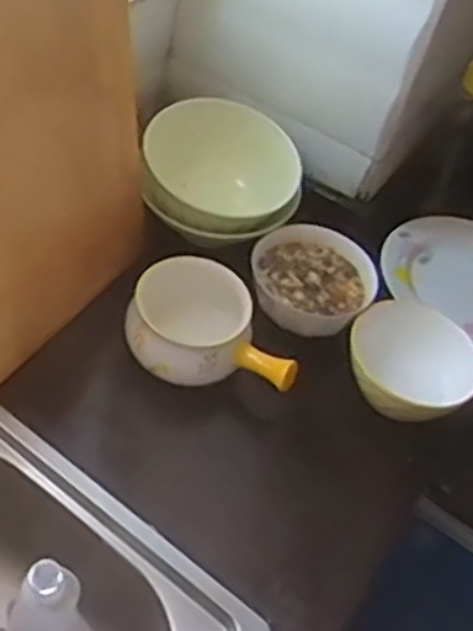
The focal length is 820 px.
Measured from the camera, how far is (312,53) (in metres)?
0.997

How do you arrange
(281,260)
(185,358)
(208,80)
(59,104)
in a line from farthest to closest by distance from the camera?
(208,80) > (281,260) > (185,358) > (59,104)

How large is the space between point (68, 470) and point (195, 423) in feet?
0.564

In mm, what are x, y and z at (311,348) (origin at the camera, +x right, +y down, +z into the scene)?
(82, 33, 951)

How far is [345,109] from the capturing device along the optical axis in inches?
40.34

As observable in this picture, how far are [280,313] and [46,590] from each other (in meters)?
0.414

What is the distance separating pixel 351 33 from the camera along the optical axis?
95.6cm

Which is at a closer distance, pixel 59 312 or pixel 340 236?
pixel 59 312

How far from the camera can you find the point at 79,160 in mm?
808

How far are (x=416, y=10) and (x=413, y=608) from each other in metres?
0.647

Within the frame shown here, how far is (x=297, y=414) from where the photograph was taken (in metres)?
0.916

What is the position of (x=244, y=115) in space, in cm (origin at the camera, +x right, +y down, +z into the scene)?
(1.2, -25.8, 104.2)

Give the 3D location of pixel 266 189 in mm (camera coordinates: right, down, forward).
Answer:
(40, -168, 1084)

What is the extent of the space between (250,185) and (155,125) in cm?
14.9

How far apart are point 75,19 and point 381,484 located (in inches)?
22.33

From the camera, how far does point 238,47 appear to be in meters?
1.041

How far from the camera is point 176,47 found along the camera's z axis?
1.091 meters

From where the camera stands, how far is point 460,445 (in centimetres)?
88.9

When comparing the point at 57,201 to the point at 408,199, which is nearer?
the point at 57,201

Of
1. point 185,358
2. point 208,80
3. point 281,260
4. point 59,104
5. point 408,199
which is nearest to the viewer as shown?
point 59,104

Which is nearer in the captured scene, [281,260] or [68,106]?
[68,106]

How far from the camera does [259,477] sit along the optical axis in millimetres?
926

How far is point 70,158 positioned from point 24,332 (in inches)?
7.28
